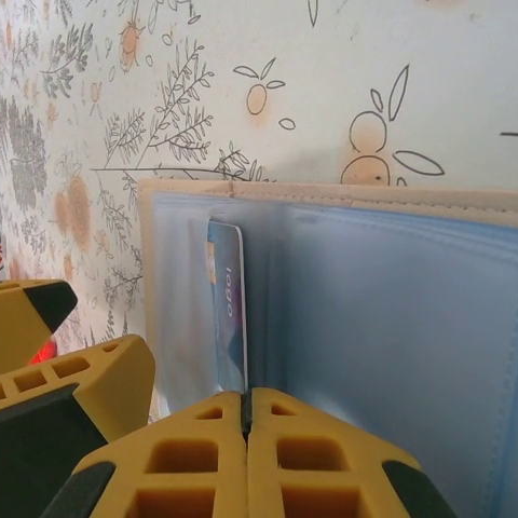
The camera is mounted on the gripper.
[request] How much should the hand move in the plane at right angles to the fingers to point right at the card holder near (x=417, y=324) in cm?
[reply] It needs 3.4 cm right and 2.3 cm up.
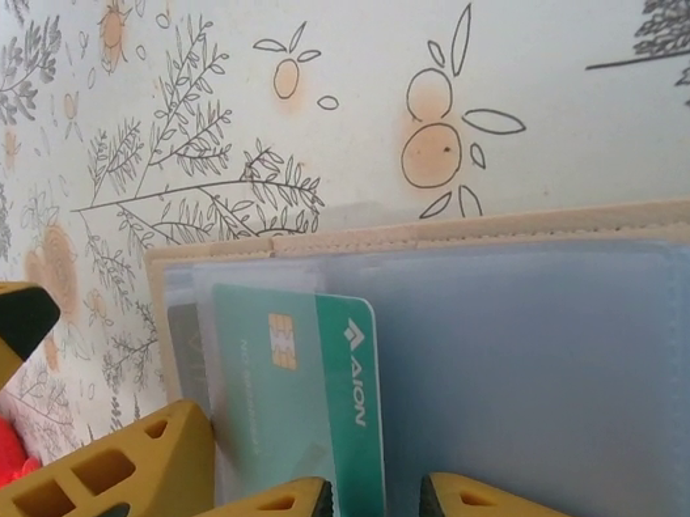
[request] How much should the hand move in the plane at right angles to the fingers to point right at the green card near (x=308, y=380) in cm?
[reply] It needs 1.5 cm left and 1.1 cm up.
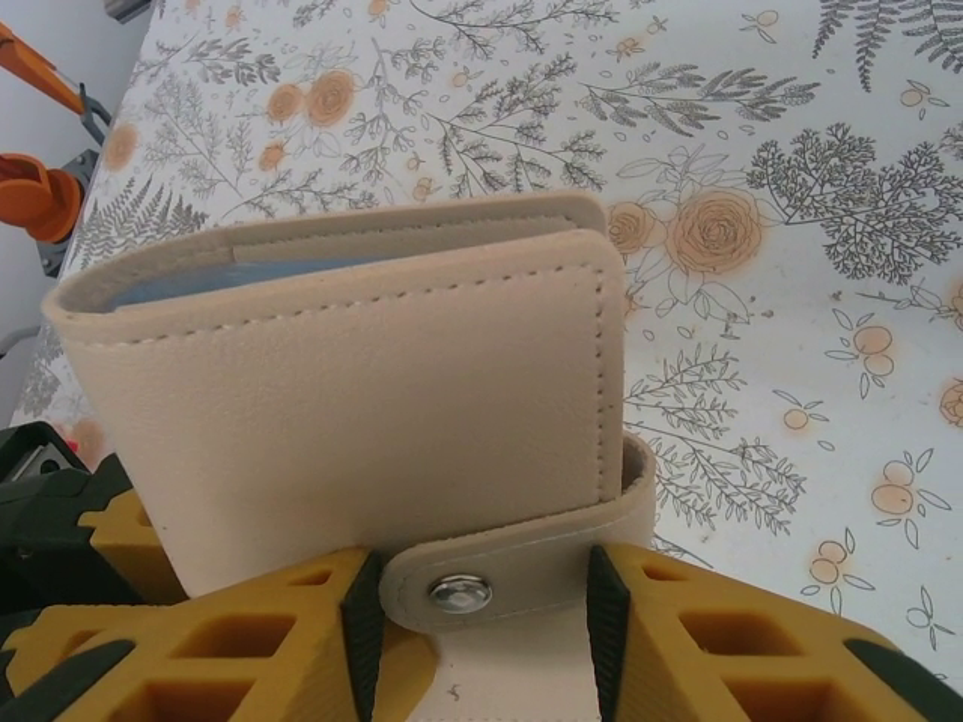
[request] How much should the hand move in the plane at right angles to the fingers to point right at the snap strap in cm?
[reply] It needs 0.5 cm right and 0.4 cm up.
